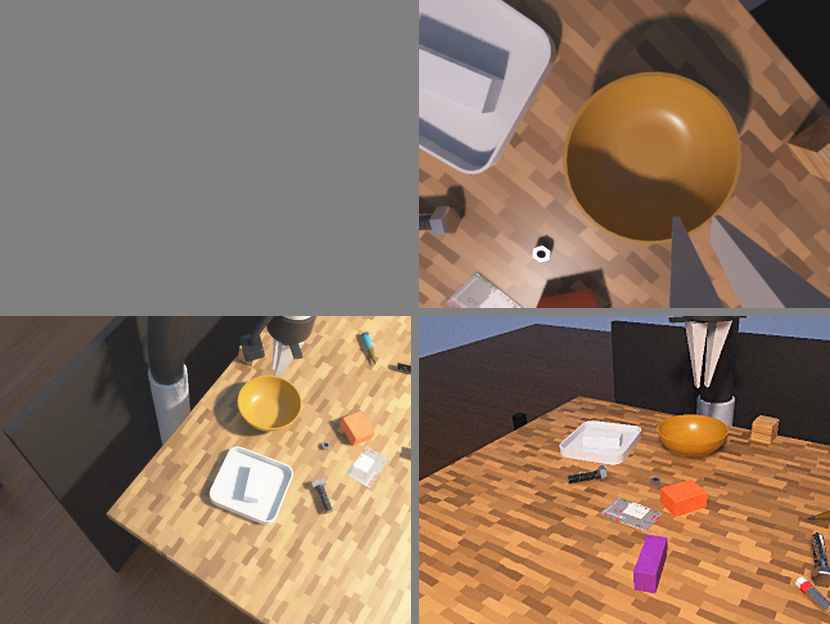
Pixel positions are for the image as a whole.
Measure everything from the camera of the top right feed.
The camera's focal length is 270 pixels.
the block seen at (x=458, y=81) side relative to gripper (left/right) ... left
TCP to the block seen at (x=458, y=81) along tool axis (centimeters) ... 11
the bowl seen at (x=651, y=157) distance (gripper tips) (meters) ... 0.13
